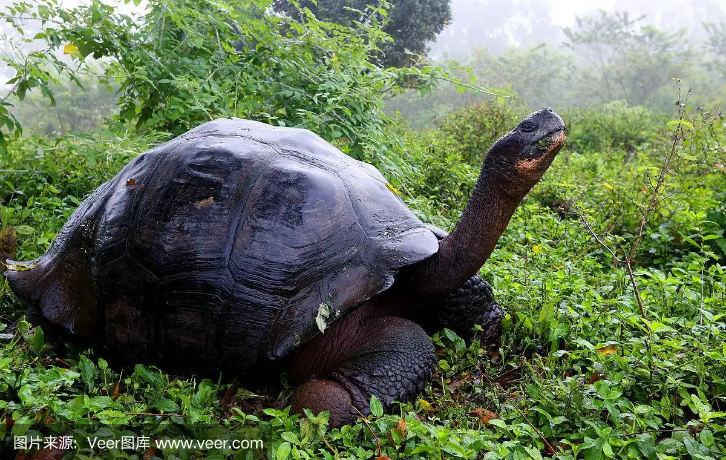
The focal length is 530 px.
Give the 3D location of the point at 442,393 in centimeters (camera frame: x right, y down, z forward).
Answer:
(37, 75, 246)

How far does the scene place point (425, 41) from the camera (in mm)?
16453

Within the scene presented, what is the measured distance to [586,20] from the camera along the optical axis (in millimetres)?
41188

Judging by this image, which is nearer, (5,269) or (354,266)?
(354,266)

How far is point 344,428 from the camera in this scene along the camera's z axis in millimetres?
1965

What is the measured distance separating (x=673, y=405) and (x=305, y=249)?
157 cm

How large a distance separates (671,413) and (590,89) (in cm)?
3591

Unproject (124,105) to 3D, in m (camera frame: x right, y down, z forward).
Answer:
(-2.35, -1.23, 5.25)

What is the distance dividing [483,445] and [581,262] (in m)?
2.27

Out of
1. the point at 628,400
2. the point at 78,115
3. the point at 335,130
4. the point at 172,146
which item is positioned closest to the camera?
the point at 628,400

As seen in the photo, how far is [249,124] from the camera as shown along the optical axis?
3021 millimetres

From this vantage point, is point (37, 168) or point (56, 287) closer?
point (56, 287)

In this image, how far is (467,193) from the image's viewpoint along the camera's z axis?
5.44 meters

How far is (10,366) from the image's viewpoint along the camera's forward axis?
6.67 ft

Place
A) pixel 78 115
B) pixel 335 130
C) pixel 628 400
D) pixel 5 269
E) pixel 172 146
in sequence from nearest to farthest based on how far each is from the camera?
1. pixel 628 400
2. pixel 172 146
3. pixel 5 269
4. pixel 335 130
5. pixel 78 115

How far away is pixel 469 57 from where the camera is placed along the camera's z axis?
37219 millimetres

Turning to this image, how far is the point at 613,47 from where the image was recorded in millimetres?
40375

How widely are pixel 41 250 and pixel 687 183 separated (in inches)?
206

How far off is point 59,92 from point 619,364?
95.5 feet

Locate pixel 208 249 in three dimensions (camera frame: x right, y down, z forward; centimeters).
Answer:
(-68, 8, 234)

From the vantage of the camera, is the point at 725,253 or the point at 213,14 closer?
the point at 725,253

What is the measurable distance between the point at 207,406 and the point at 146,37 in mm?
3941

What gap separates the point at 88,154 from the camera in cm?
428
